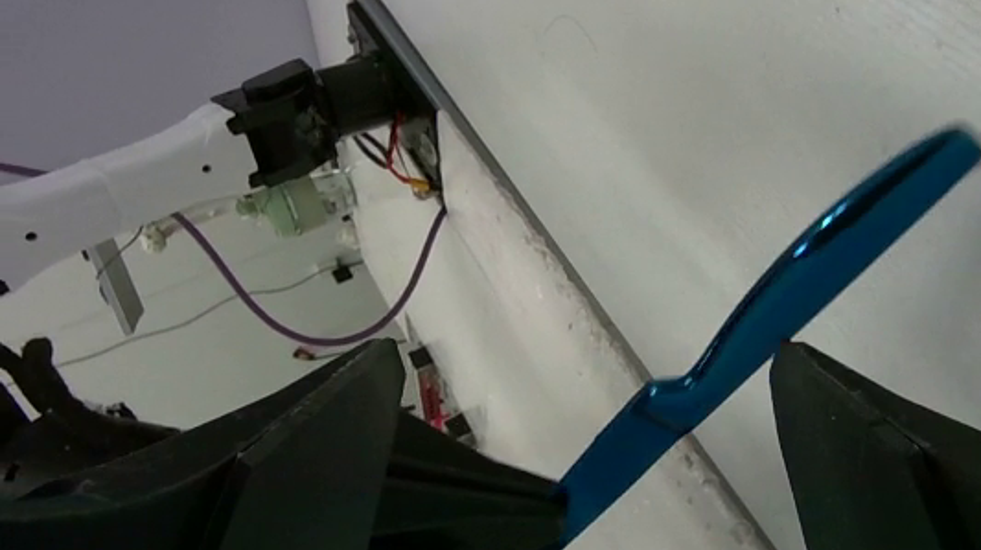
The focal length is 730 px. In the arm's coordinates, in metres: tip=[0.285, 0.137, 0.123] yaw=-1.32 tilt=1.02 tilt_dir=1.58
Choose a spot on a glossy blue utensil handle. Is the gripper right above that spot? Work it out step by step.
Glossy blue utensil handle: pixel (810, 267)
Spot straight below the gripper: (768, 271)
Gap right in the picture ≈ 0.007 m
Gap up in the picture ≈ 0.004 m
Picture right, in the arm's axes = (cos(yaw), sin(yaw)) = (cos(-1.32), sin(-1.32)) = (0.248, -0.969)
Picture up, in the arm's axes = (-sin(yaw), cos(yaw)) = (0.969, 0.248)
Move = gap right × picture right + gap up × picture up = 0.007 × (0.248, -0.969) + 0.004 × (0.969, 0.248) = (0.006, -0.006) m
Goal = tip + move = (0.285, 0.137) + (0.006, -0.006) = (0.291, 0.131) m
Length of the move = √(0.006² + (-0.006)²) = 0.008 m
Lined up (within 0.02 m)? 0.008 < 0.02, so yes
